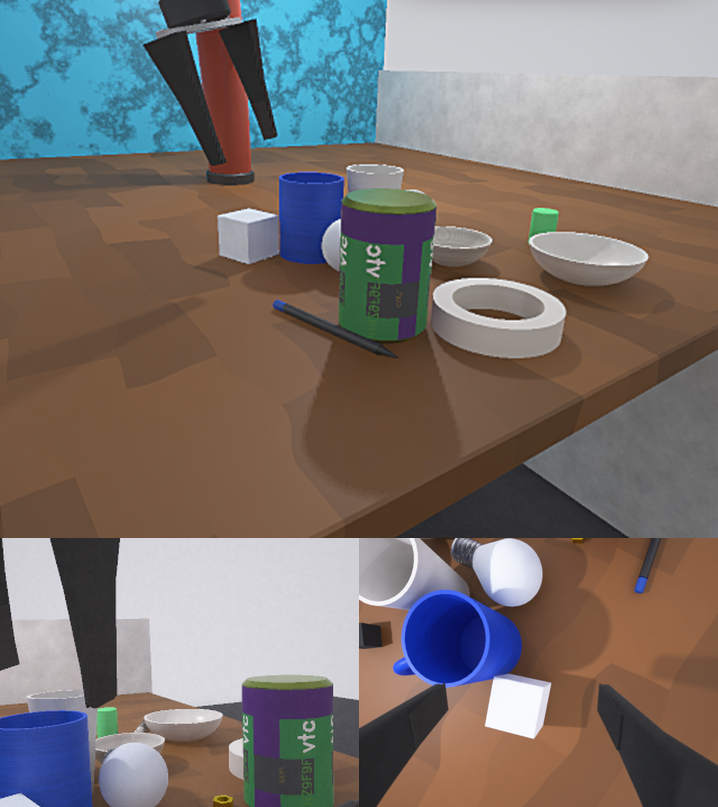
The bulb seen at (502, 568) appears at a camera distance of 20.5 cm.
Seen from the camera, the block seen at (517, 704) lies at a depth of 22.0 cm.
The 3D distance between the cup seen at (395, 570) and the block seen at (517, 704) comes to 16.7 cm.
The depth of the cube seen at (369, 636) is 28.2 cm.
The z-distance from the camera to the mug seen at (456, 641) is 26.6 cm.
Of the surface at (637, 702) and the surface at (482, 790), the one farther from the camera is the surface at (482, 790).
